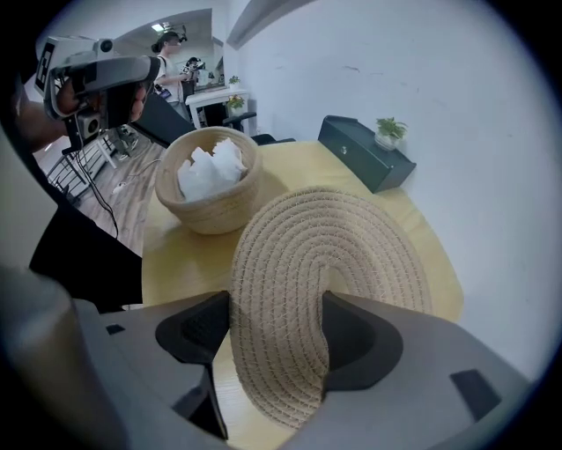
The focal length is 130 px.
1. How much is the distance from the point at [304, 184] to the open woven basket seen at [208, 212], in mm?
Approximately 189 millimeters.
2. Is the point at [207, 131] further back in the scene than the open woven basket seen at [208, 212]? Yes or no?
Yes.
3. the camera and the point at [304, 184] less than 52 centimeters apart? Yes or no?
Yes.
